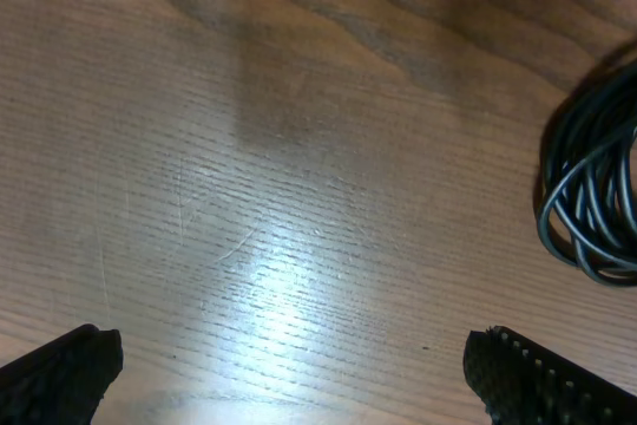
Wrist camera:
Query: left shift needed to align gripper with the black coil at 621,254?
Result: no
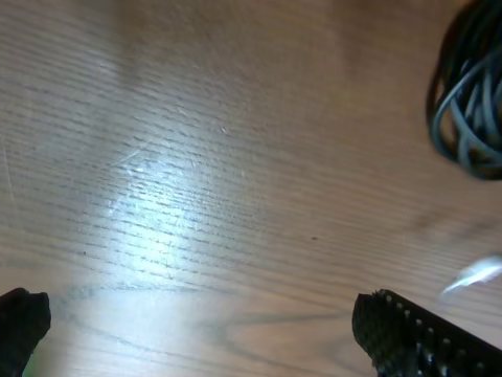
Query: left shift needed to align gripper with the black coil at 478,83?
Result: no
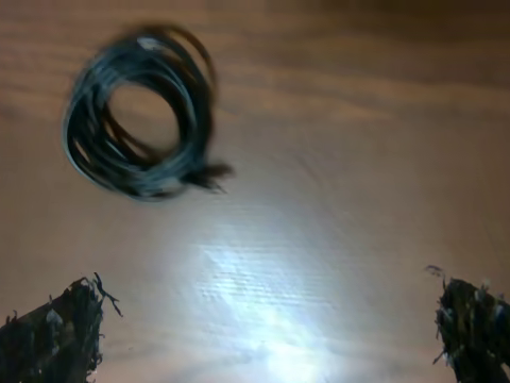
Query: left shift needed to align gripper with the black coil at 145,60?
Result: yes
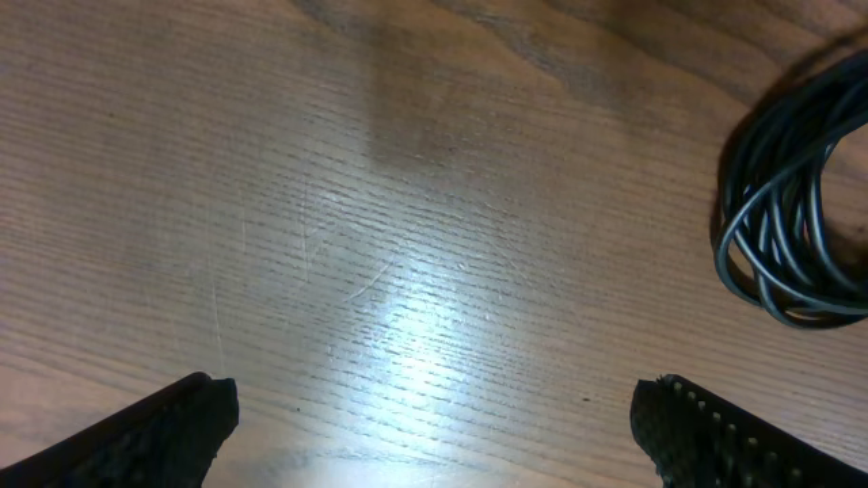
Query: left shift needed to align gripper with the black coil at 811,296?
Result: no
